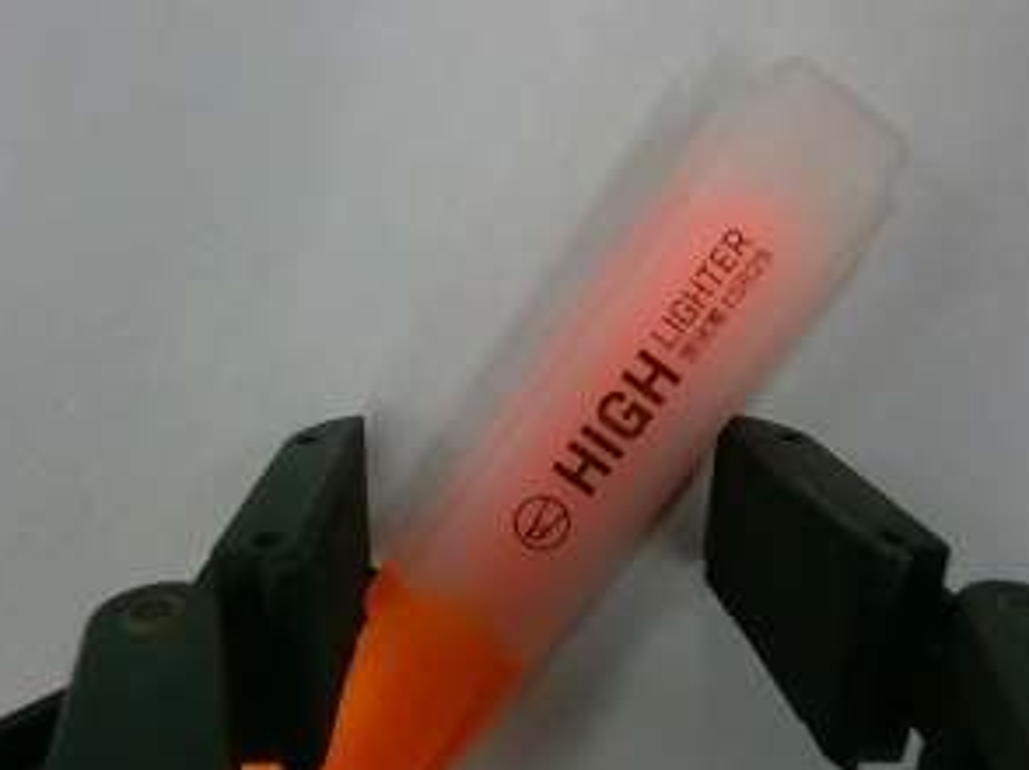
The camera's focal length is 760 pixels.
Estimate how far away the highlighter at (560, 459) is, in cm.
9.8
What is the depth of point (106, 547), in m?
0.111
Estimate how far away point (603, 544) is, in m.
0.096
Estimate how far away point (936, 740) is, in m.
0.064
